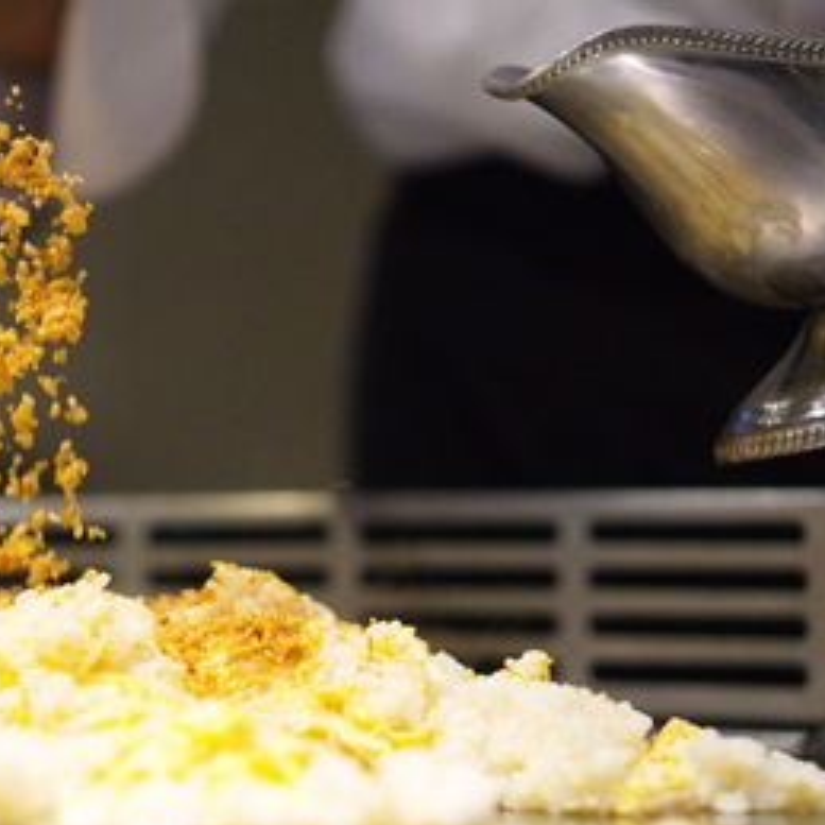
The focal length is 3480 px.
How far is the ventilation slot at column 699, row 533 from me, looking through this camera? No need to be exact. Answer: Close to 114cm.
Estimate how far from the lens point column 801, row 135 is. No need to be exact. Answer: It's 96cm away.
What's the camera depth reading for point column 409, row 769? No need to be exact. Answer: I'd estimate 87cm.
